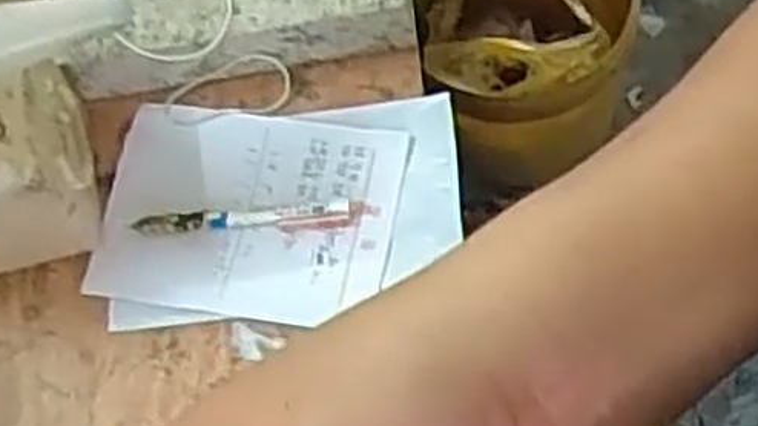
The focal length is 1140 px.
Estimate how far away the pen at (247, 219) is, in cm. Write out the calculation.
Opposite edges: (131, 228), (363, 211)
Real span across the line of sight ≈ 14.0 cm
Span in pixels = √((363 − 131)² + (228 − 211)²) = 233 px
Distance from the camera = focal length × real span ÷ span in pixels = 1140 × 14.0 ÷ 233 = 68.5 cm
